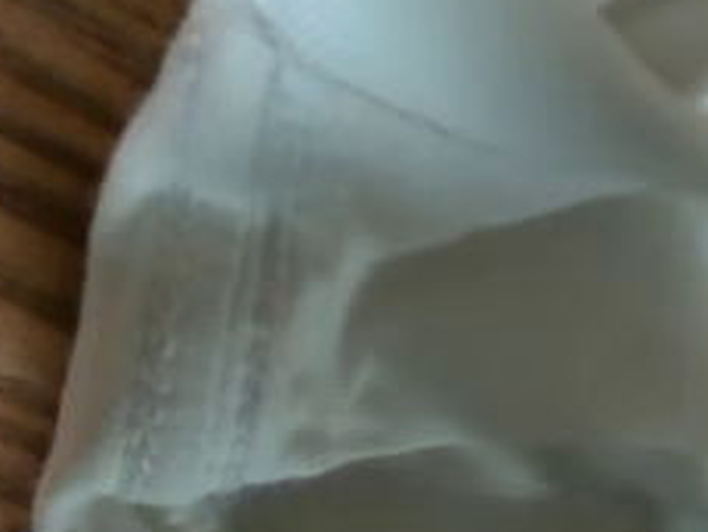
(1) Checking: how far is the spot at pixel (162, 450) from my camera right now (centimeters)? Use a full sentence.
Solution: In camera coordinates, the spot at pixel (162, 450) has a depth of 8.5 cm.
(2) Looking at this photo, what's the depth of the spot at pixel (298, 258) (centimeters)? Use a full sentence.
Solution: Relative to the camera, the spot at pixel (298, 258) sits at a depth of 8.3 cm.
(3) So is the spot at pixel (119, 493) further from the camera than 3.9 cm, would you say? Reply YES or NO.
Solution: YES
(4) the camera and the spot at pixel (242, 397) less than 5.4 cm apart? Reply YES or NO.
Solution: NO
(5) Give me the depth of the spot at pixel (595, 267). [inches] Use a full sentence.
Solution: The depth of the spot at pixel (595, 267) is 3.5 in.
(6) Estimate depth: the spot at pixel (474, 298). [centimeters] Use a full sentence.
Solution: In camera coordinates, the spot at pixel (474, 298) has a depth of 8.9 cm.
